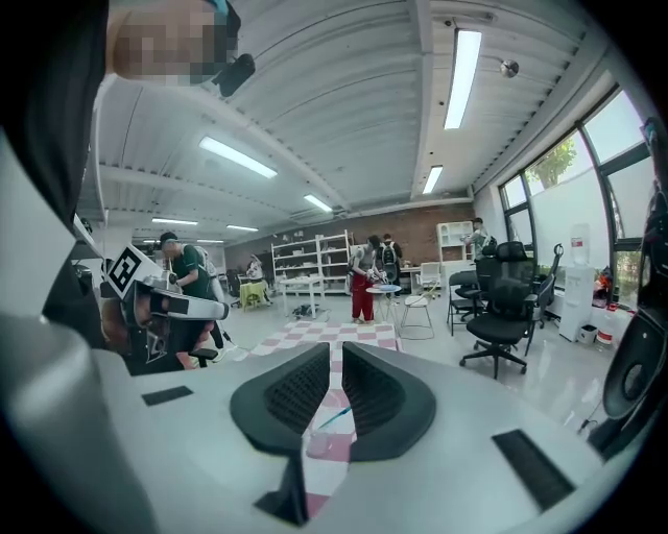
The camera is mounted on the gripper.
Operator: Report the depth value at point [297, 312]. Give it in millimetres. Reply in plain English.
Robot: The camera is separated from point [297, 312] by 3398 millimetres.
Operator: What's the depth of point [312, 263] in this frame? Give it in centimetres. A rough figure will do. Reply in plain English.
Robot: Relative to the camera, point [312, 263] sits at a depth of 526 centimetres.
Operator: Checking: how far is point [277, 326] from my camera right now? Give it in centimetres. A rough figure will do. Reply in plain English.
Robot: Point [277, 326] is at a depth of 284 centimetres.
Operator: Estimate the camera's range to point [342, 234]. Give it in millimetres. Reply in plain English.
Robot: From where the picture was taken, point [342, 234] is about 5174 millimetres away.
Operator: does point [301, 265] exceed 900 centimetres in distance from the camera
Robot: no
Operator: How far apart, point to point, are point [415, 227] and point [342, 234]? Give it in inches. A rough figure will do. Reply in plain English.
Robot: The distance separating point [415, 227] and point [342, 234] is roughly 91 inches.
